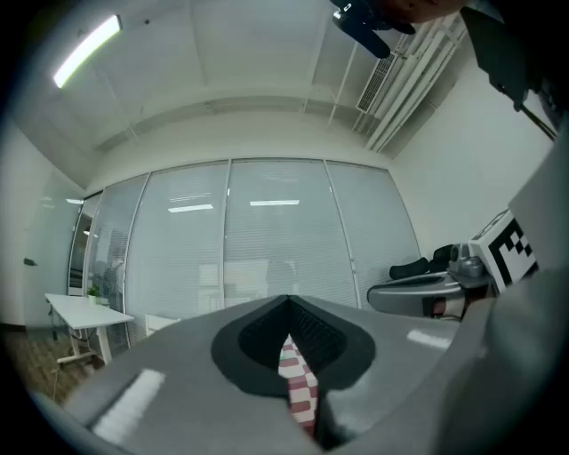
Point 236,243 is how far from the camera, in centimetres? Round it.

Point 236,243 sits about 102 centimetres away.

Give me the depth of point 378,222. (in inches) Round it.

Maybe 49 inches.

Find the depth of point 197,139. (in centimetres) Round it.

Around 135 centimetres.

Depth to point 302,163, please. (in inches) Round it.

Maybe 54 inches.

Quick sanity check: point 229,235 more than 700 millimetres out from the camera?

Yep

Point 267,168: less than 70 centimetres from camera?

Nope

